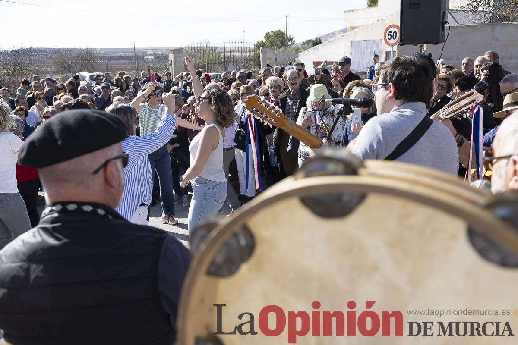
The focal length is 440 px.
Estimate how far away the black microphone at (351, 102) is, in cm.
345.9
